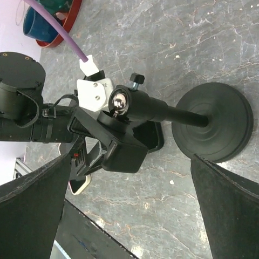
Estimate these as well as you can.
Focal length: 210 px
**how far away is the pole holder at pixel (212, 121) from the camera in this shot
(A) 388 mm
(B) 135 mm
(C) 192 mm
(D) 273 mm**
(D) 273 mm

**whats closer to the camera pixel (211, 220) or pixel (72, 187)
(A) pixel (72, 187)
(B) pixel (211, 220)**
(B) pixel (211, 220)

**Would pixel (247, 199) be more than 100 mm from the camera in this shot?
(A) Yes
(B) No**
(B) No

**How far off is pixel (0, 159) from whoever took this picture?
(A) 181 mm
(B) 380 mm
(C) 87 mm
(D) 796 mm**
(D) 796 mm

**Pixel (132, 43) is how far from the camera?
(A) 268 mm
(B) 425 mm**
(B) 425 mm

